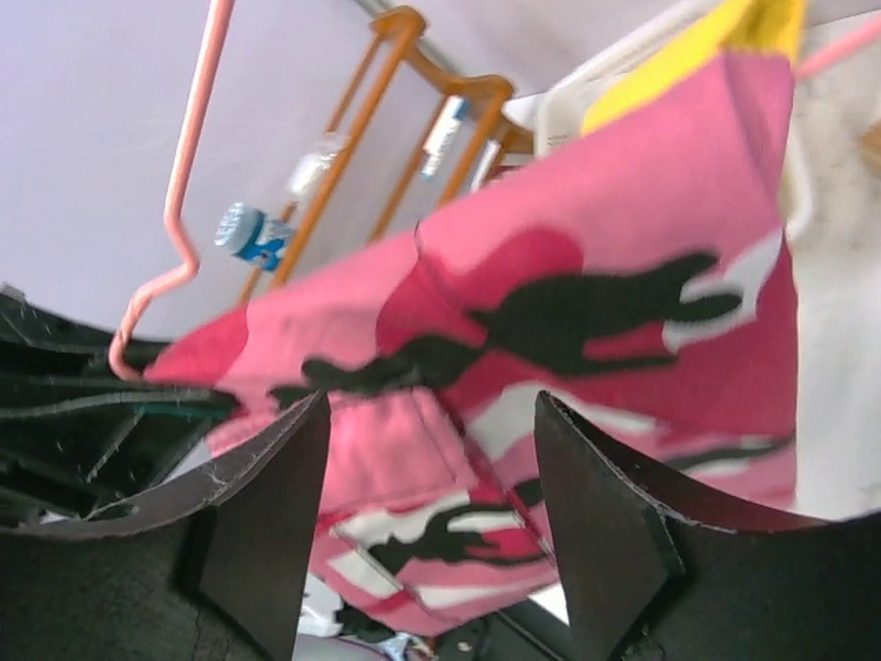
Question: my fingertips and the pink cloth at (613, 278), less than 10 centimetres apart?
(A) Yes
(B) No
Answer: A

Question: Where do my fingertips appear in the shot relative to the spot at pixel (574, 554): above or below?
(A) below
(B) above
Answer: B

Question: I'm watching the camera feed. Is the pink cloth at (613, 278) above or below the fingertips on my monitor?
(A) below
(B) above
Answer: B

